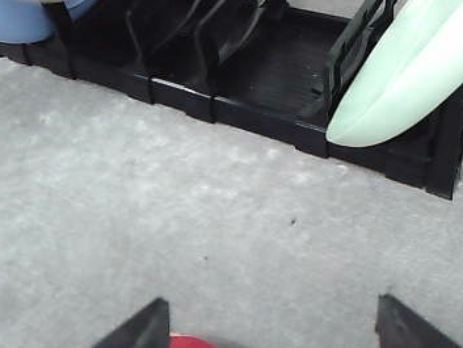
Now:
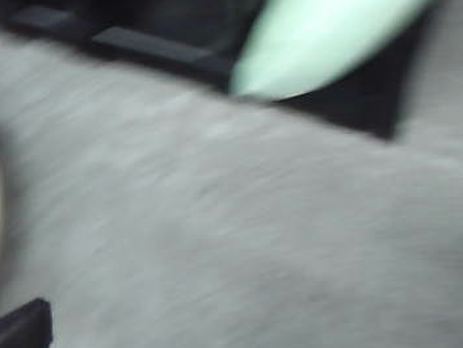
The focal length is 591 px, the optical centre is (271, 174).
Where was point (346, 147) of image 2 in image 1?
[411, 198]
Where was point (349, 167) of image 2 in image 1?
[412, 213]
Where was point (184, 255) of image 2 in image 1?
[272, 269]
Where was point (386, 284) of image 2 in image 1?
[439, 305]
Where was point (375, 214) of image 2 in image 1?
[433, 251]
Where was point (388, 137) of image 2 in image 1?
[446, 191]
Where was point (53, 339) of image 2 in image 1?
on the gripper
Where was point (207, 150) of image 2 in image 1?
[296, 191]
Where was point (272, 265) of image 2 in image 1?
[344, 283]
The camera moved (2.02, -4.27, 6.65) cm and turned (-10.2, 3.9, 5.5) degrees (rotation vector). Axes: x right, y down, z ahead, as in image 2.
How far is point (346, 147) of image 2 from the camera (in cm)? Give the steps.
Same point in image 1: (411, 198)
Lens distortion: small
Corrected for the turn = (411, 198) rotated by (10.2, -3.9, -5.5) degrees = (367, 81)
Parallax in y = 81 - 147 = -66 px
Pixels from centre = 81 - 174 = -93 px
Depth = (focal length * move down - pixels from centre * move ahead) / parallax = (591 * (-4.27) - (-93) * 6.65) / (-66) = (-2523.57 - (-618.45)) / (-66) = -1905.12 / (-66) = 28.9 cm
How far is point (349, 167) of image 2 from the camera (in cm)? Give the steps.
Same point in image 1: (412, 213)
Lens distortion: small
Corrected for the turn = (412, 213) rotated by (10.2, -3.9, -5.5) degrees = (369, 96)
Parallax in y = 96 - 167 = -71 px
Pixels from centre = 96 - 174 = -78 px
Depth = (focal length * move down - pixels from centre * move ahead) / parallax = (591 * (-4.27) - (-78) * 6.65) / (-71) = (-2523.57 - (-518.7)) / (-71) = -2004.87 / (-71) = 28.2 cm
